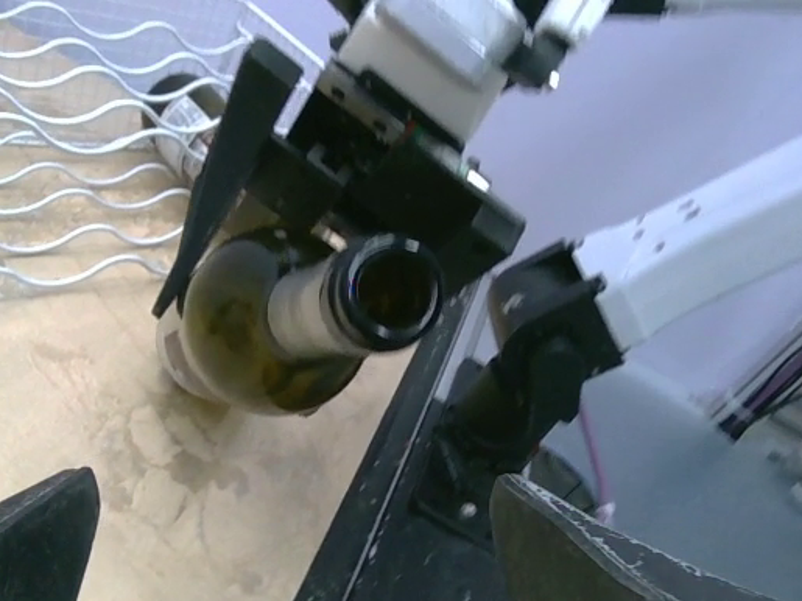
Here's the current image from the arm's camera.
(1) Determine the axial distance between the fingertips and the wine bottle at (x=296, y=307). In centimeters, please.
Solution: Approximately 6.5 centimetres
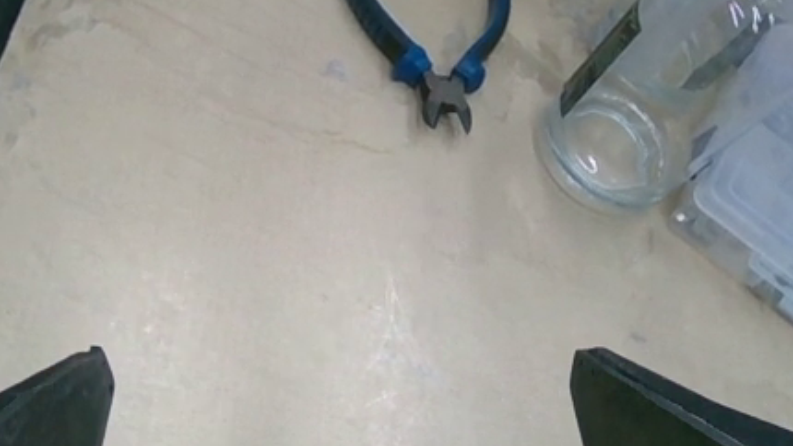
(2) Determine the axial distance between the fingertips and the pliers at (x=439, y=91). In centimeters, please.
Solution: Approximately 30.4 centimetres
